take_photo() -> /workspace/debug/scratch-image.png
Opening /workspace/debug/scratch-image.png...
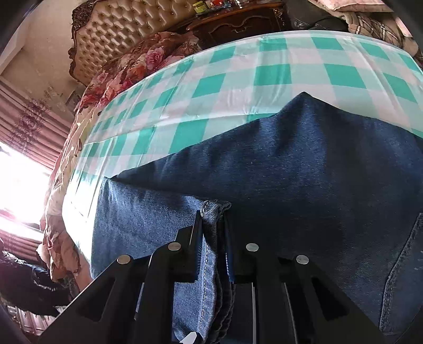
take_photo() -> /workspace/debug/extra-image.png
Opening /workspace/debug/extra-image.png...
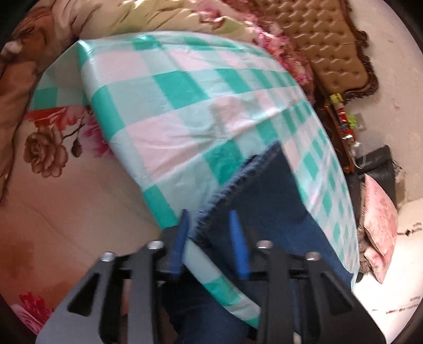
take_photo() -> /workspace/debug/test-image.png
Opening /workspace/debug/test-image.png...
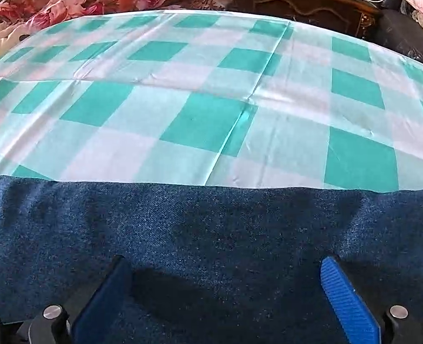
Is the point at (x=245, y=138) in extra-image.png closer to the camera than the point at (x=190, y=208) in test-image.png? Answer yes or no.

No

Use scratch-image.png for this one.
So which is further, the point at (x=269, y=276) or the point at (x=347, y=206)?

point at (x=347, y=206)

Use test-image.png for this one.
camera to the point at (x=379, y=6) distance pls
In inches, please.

28.0

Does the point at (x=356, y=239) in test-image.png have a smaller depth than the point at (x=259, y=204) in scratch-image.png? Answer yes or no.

Yes

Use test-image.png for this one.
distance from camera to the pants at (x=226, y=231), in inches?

4.7

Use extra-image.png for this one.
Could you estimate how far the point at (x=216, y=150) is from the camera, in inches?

6.8

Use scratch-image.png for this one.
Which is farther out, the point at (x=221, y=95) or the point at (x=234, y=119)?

point at (x=221, y=95)

